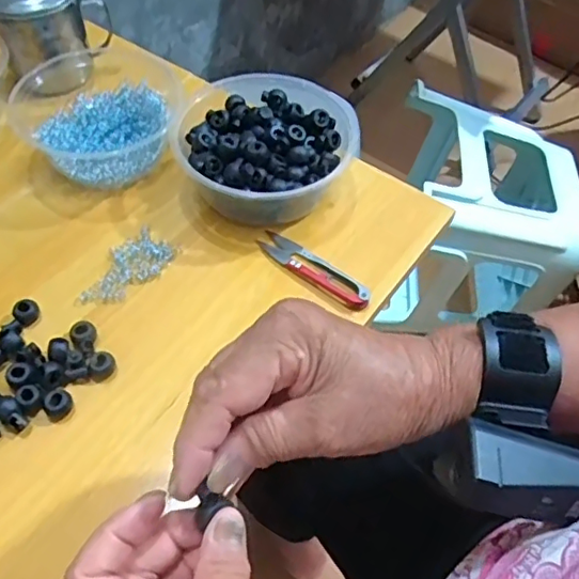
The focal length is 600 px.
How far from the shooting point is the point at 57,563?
344mm

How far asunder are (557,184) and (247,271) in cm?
62.1

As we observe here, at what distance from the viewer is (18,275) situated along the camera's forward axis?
1.481 feet

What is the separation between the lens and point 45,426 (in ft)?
1.257

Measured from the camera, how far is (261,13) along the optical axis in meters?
1.089

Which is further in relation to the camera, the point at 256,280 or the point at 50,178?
the point at 50,178

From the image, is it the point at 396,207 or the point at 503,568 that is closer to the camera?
the point at 503,568

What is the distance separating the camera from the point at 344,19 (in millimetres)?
1305

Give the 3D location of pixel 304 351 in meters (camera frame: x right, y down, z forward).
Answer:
(0.006, 0.026, 0.251)

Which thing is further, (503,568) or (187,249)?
(187,249)

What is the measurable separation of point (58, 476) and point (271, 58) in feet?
3.204

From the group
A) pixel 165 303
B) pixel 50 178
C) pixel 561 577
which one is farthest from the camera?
pixel 50 178

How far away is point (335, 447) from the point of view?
0.828ft

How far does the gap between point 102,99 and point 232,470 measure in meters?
0.380

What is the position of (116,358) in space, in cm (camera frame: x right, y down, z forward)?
(-11.8, 4.7, 41.0)

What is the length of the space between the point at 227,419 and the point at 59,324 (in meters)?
0.219

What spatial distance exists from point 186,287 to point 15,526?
0.625 ft

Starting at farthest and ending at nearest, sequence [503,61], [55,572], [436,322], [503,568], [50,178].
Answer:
1. [503,61]
2. [436,322]
3. [50,178]
4. [55,572]
5. [503,568]

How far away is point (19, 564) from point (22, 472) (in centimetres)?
5.2

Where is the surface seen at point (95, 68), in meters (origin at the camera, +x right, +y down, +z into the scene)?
(-0.194, -0.220, 0.601)

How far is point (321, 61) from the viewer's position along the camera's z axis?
1288mm

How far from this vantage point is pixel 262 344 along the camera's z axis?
25.4cm

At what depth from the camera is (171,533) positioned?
0.266 metres
